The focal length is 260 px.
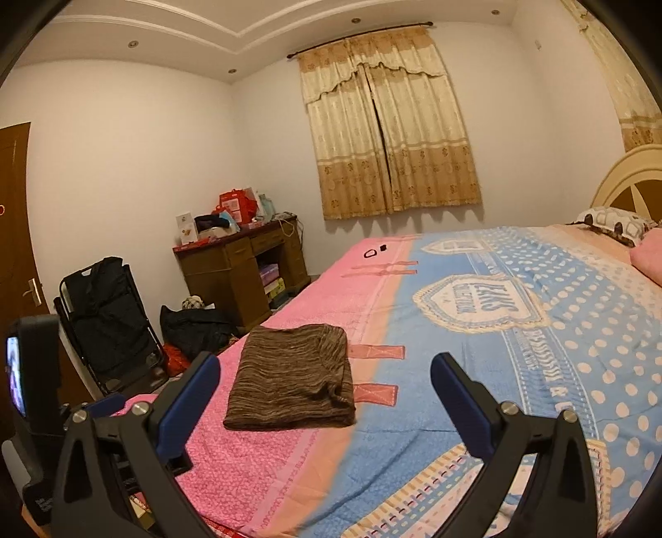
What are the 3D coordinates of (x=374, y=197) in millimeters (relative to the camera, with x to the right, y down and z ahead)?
(477, -800, 2246)

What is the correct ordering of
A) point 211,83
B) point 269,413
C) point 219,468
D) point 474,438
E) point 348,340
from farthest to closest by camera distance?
point 211,83 > point 348,340 > point 269,413 > point 219,468 > point 474,438

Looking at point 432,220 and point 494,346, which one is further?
point 432,220

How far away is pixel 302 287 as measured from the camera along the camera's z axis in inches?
106.23

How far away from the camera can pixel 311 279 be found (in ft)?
9.442

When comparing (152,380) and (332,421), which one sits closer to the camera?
(332,421)

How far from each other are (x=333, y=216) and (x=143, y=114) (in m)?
2.149

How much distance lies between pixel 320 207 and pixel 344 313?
6.843ft

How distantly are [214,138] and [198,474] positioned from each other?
2.876 metres

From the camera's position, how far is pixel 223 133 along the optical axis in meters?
2.342

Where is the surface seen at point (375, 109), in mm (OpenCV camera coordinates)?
(490, -1620, 1937)

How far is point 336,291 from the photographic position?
81.7 centimetres

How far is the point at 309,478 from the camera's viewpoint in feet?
0.817

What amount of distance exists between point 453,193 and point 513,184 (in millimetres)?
624

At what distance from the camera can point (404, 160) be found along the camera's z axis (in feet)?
6.579

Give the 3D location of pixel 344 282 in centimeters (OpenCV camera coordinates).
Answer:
(7.2, -0.2, 88.2)

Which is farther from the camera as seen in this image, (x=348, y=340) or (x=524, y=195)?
(x=524, y=195)

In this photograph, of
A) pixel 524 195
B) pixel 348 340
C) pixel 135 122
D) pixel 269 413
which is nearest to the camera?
pixel 269 413

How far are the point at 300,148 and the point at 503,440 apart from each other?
2773mm

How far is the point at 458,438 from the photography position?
0.246 metres

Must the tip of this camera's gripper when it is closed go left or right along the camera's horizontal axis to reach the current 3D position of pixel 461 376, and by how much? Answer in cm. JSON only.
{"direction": "right", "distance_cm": 5.4}

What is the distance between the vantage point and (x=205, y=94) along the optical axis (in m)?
2.035

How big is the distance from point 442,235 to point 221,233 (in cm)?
162.2

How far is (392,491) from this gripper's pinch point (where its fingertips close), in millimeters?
227

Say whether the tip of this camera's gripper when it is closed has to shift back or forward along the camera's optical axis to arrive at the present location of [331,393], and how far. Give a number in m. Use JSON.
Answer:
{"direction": "forward", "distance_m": 0.215}

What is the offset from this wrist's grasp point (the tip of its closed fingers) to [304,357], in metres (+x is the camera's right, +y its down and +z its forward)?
(-0.037, 0.103, 0.336)

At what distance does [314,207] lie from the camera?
2.577m
